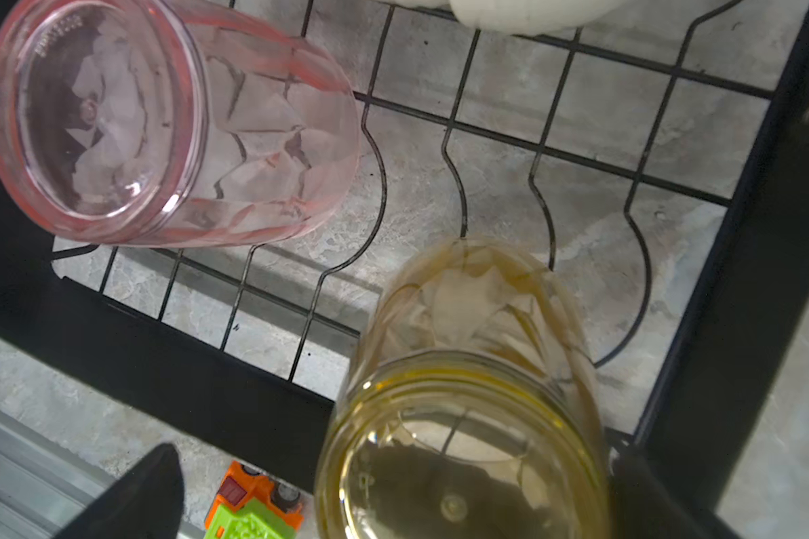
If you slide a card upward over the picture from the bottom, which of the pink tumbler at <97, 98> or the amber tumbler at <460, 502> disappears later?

the pink tumbler

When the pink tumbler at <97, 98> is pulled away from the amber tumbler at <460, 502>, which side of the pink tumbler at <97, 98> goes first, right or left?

left

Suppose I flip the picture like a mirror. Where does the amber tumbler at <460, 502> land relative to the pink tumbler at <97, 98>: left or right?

left

